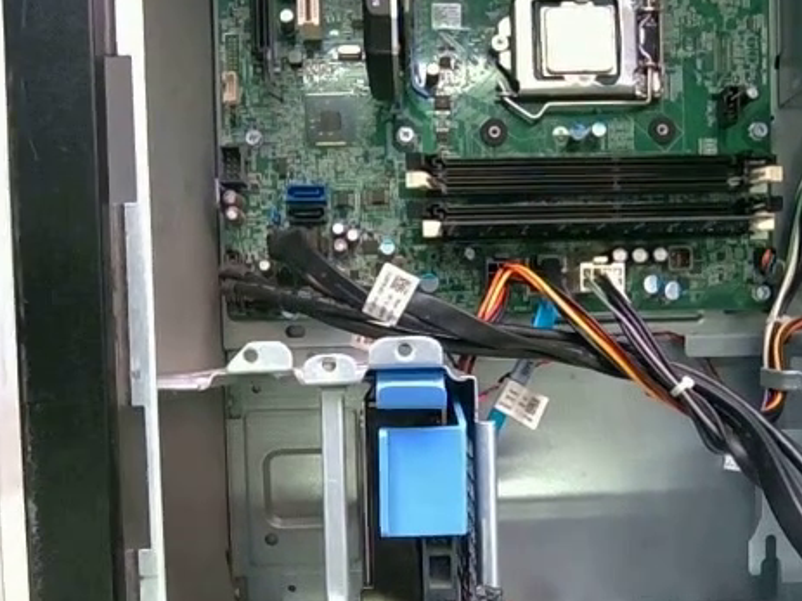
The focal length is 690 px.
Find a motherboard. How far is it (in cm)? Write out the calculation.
Position in the image: (456, 109)
Endpoints: (219, 129), (771, 129)
Apparent span = 771 - 219 = 552 px
True span ≈ 24.6 cm
Depth = focal length · true span / apparent span = 690 · 24.6 / 552 = 30.8 cm
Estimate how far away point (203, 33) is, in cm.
28.6
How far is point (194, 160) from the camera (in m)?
0.264
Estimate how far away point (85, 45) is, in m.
0.142
